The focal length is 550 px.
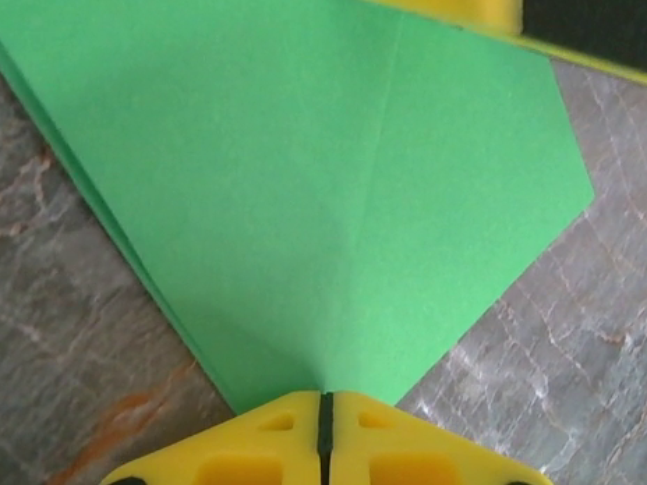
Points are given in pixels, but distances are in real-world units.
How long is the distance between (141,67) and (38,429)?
0.166 ft

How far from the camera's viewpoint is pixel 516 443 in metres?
0.127

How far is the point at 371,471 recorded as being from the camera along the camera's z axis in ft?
0.230

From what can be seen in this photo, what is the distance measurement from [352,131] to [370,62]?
0.012 meters

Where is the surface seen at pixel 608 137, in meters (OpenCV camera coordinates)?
(0.069, -0.026, 0.132)

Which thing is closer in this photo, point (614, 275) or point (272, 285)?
point (272, 285)

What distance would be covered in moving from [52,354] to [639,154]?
14.0cm

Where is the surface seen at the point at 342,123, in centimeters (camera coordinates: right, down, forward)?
(0.3, -2.0, 9.1)

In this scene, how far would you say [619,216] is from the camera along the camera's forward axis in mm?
138

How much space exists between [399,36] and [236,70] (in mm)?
32

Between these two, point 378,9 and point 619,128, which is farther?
point 619,128

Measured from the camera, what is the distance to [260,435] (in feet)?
0.249

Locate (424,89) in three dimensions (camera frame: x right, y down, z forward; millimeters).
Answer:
(19, -28, 100)

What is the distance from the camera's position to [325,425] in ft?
0.259

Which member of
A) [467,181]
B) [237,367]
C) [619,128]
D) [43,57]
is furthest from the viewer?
[619,128]

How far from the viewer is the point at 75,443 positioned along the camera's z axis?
0.076 metres

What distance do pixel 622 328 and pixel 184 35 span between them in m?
0.130

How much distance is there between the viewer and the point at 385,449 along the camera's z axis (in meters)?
0.073

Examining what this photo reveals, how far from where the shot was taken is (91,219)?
0.073 m

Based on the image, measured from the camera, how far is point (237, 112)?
3.20 inches

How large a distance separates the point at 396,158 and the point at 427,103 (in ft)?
0.040

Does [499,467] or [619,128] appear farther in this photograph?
[619,128]

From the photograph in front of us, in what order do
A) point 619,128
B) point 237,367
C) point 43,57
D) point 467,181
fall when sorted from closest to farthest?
point 43,57 → point 237,367 → point 467,181 → point 619,128
